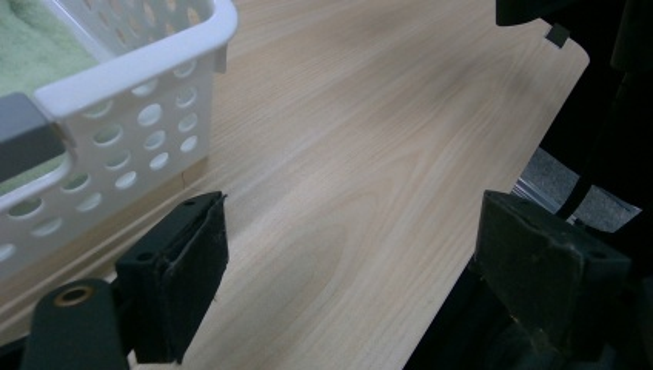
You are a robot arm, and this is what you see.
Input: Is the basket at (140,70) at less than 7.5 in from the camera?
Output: yep
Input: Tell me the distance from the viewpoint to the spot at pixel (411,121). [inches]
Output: 9.2 in
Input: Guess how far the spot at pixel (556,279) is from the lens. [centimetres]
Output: 6.6 cm
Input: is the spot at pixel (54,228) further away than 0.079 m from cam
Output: yep
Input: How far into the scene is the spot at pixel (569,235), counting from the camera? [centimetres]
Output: 6.8 cm
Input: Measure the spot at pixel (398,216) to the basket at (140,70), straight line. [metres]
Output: 0.143 m
